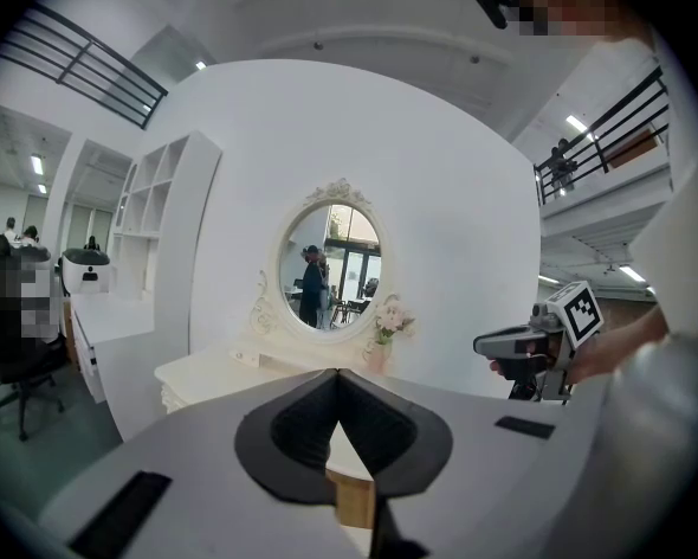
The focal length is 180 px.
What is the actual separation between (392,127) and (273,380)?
4.148 ft

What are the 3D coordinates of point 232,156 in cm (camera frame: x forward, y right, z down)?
(84.4, -70.3, -75.9)

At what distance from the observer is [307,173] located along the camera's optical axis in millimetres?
780

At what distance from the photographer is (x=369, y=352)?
66.8cm

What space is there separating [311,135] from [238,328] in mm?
1087

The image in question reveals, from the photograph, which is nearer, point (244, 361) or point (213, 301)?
point (244, 361)

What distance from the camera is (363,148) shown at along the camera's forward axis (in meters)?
0.752

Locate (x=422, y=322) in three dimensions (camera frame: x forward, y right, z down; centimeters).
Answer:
(71.5, 31.2, 18.1)

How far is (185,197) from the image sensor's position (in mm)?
707

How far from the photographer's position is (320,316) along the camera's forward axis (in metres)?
0.772

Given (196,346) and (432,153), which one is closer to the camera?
(432,153)

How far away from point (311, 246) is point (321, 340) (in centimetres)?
41.3

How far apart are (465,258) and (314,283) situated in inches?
26.40

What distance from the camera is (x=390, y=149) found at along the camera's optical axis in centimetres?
73.7

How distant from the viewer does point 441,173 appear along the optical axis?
712 mm

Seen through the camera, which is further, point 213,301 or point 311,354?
point 213,301

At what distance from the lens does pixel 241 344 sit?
26.10 inches

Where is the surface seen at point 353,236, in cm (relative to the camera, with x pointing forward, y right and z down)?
(75.4, 1.8, -18.6)

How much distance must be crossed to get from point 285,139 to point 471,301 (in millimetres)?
1234

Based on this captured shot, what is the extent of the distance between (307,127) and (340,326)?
1053mm

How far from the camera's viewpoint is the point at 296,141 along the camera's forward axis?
794 millimetres
